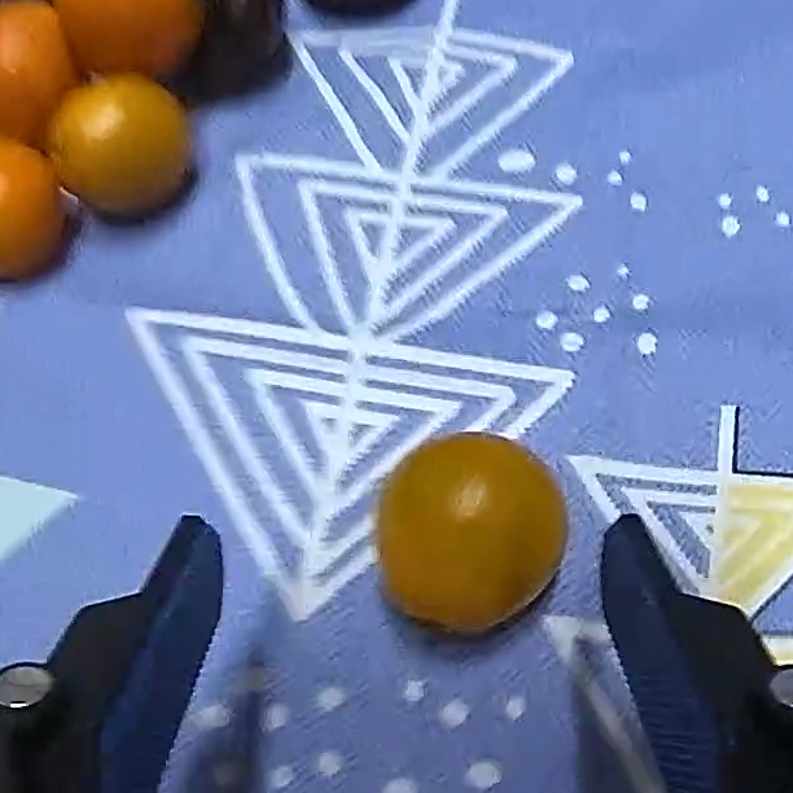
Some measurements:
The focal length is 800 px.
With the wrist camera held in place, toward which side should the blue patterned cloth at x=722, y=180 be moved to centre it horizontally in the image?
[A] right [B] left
B
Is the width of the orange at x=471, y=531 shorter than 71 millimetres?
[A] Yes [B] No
A
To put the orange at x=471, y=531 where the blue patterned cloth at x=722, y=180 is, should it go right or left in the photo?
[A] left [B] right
B
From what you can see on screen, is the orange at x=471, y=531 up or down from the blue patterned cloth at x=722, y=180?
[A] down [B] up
A
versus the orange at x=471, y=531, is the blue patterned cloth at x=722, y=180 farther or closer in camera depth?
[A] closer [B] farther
B
